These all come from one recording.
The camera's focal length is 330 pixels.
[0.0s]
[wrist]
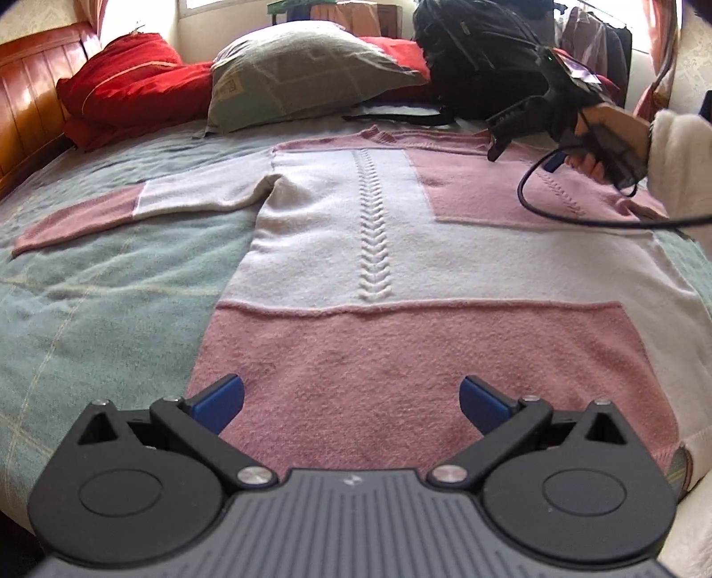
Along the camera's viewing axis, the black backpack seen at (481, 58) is 464 millimetres out.
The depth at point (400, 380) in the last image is 164 millimetres.
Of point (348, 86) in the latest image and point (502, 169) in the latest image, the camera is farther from point (348, 86) in the latest image.
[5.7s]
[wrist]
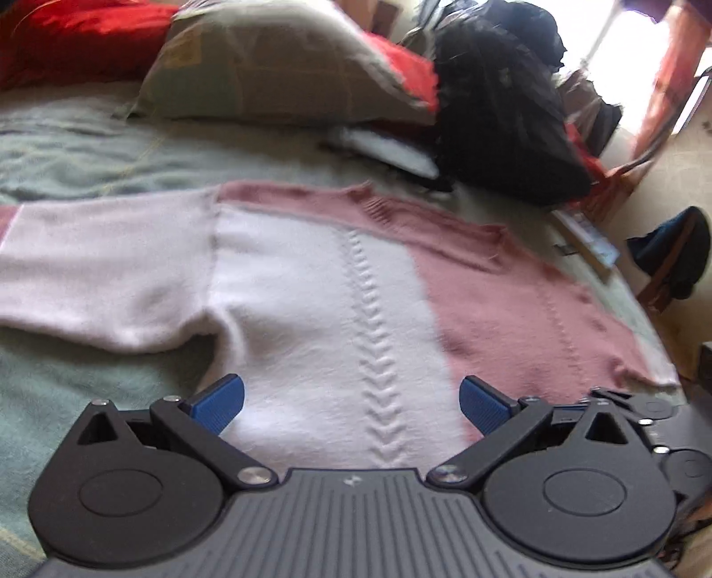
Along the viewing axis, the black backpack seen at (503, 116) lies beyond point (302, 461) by 269 millimetres.
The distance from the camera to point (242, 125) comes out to 384 millimetres.
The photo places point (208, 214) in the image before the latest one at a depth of 303 millimetres.
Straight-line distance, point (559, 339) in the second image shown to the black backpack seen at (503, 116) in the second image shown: 340 millimetres.
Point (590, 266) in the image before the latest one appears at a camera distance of 232 millimetres.
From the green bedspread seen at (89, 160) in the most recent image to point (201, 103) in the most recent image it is 180 millimetres.
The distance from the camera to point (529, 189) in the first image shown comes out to 325 millimetres.
